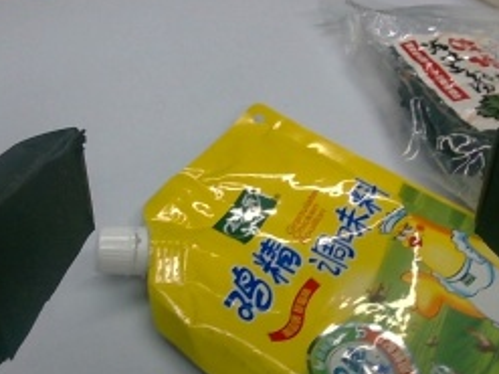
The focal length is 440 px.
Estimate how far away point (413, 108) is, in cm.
28.6
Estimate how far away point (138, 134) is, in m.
0.256
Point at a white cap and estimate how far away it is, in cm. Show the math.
Pixel: (124, 241)
Opposite edges: (97, 250), (148, 250)
Apparent span = 148 - 97 = 51 px
Physical span ≈ 2.0 cm
Depth = focal length · physical span / apparent span = 440 · 2.0 / 51 = 17.3 cm
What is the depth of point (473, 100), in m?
0.284
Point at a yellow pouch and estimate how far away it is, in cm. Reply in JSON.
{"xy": [336, 298], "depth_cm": 18.6}
